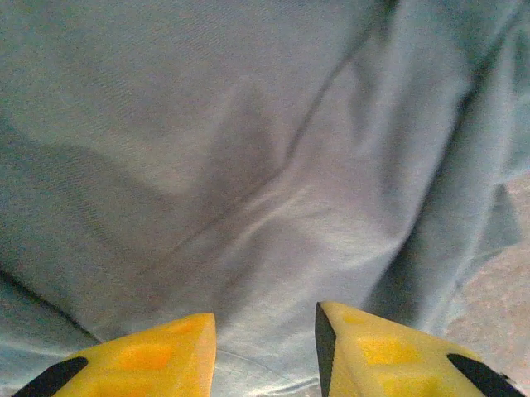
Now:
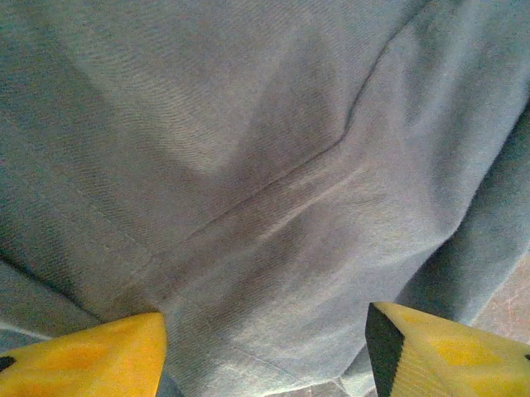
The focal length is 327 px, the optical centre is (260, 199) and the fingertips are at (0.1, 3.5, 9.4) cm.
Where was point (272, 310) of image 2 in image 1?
[247, 314]
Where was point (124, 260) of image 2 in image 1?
[114, 278]
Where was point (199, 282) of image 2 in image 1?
[180, 294]
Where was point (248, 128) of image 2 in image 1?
[205, 164]
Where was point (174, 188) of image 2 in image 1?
[150, 215]
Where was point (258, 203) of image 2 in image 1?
[222, 224]
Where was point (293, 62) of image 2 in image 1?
[237, 111]
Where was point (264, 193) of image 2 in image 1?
[225, 215]
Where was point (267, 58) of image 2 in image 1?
[215, 110]
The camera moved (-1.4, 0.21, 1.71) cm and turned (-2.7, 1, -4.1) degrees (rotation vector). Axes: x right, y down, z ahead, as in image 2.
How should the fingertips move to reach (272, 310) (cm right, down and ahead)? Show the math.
In image 1: (247, 314)
Lens distortion: small
Corrected for the turn = (247, 314) rotated by (2.7, -1, 4.1) degrees = (234, 296)
Disparity in x = 234 - 272 = -38 px
Pixels from centre = 234 - 260 = -26 px
Depth = (focal length · move right - pixels from centre · move ahead) / disparity = (327 · (-1.4) - (-26) · 1.71) / (-38) = (-457.8 - (-44.46)) / (-38) = -413.34 / (-38) = 10.9 cm
Right of the camera = (x - centre x) · depth / focal length = (272 - 260) · 10.9 / 327 = 0.4 cm
Down from the camera = (y - centre y) · depth / focal length = (310 - 199) · 10.9 / 327 = 3.7 cm
From the fingertips = (right, down, depth) - fingertips = (0.4, 3.7, 10.9) - (0.1, 3.5, 9.4) = (0.3, 0.2, 1.5) cm
Between the fingers? maybe
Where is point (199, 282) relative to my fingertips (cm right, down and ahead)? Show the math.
In image 1: (180, 294)
Lens distortion: small
Corrected for the turn = (180, 294) rotated by (2.7, -1, 4.1) degrees = (169, 272)
Disparity in x = 169 - 199 = -30 px
Pixels from centre = 169 - 260 = -91 px
Depth = (focal length · move right - pixels from centre · move ahead) / disparity = (327 · (-1.4) - (-91) · 1.71) / (-30) = (-457.8 - (-155.61)) / (-30) = -302.19 / (-30) = 10.1 cm
Right of the camera = (x - centre x) · depth / focal length = (199 - 260) · 10.1 / 327 = -1.9 cm
Down from the camera = (y - centre y) · depth / focal length = (282 - 199) · 10.1 / 327 = 2.6 cm
From the fingertips = (right, down, depth) - fingertips = (-1.9, 2.6, 10.1) - (0.1, 3.5, 9.4) = (-2.0, -0.9, 0.7) cm
Between the fingers? maybe
